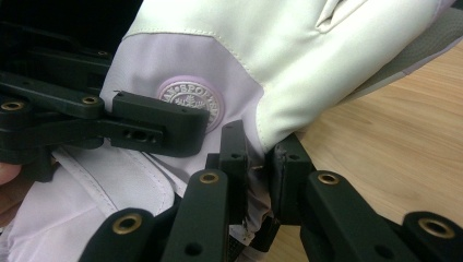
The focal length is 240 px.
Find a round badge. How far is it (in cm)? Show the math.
Location: (187, 91)
Edges: (167, 79), (222, 117)
Apparent size = √((222 − 167)² + (117 − 79)²) = 67 px
Actual size ≈ 2.5 cm
Depth = focal length × actual size ÷ apparent size = 240 × 2.5 ÷ 67 = 9.0 cm
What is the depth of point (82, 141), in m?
0.094
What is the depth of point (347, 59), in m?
0.067
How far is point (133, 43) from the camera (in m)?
0.084
